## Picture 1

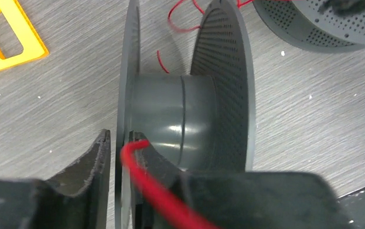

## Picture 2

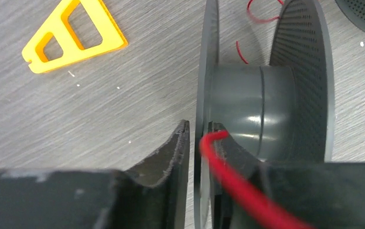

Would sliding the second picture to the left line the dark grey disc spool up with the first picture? Yes.
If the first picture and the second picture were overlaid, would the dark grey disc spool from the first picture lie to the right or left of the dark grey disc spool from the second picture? Left.
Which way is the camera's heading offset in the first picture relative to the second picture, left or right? Right.
